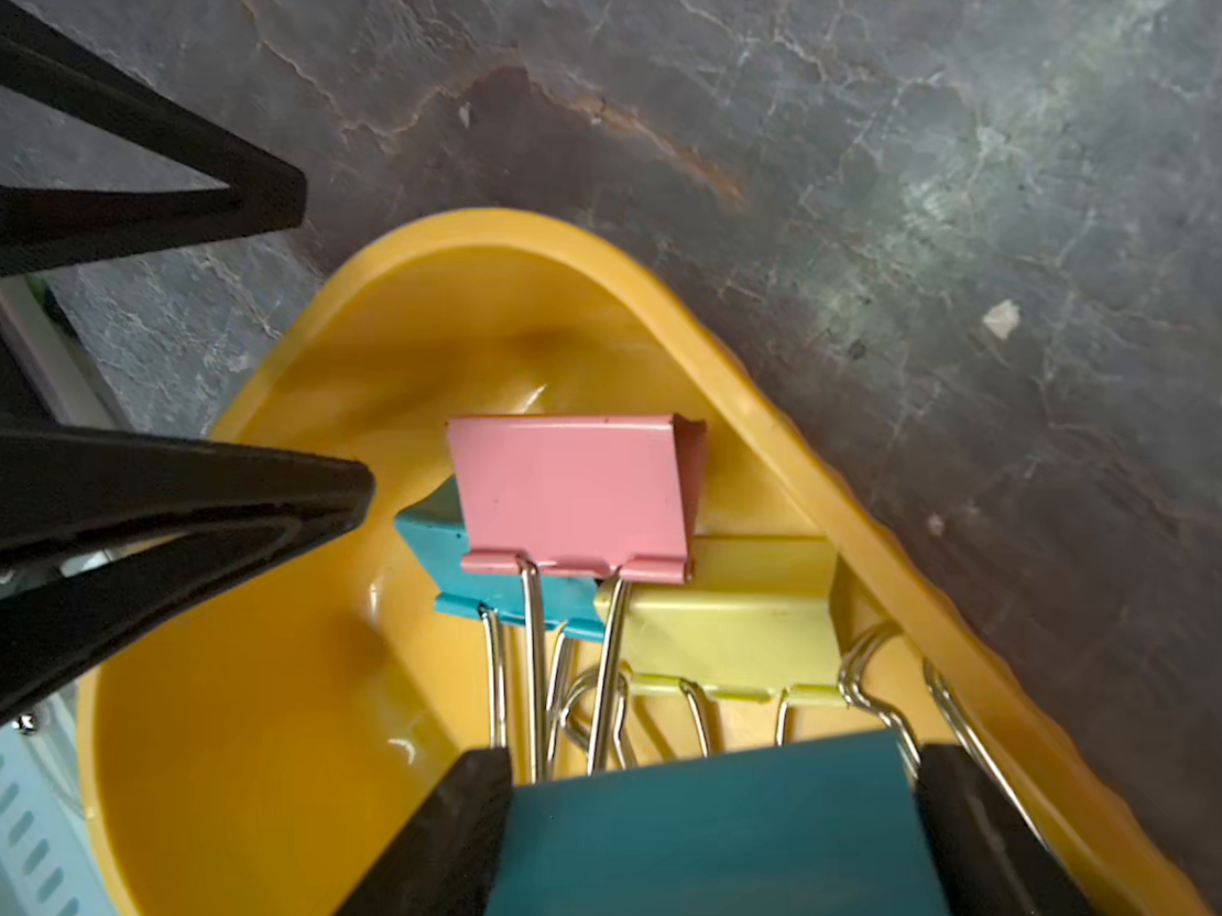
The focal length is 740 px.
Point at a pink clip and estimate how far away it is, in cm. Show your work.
Position in the image: (581, 491)
Edge pixels: (576, 416), (576, 576)
Size in the image = 576 - 416 = 160 px
True size ≈ 3.2 cm
Depth = focal length · true size / size in the image = 740 · 3.2 / 160 = 14.8 cm
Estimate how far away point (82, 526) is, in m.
0.10
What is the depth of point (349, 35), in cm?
21.7
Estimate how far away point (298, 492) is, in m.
0.13
